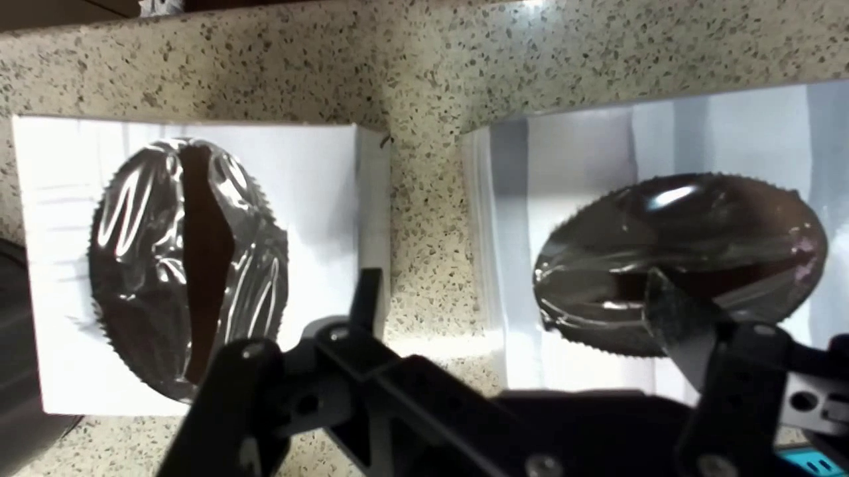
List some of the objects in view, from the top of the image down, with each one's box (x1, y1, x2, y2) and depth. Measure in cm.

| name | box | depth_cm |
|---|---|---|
| white tissue box | [464, 81, 849, 403] | 16.2 |
| white tissue box | [13, 117, 390, 415] | 16.0 |
| black cylindrical object | [0, 240, 81, 476] | 27.0 |

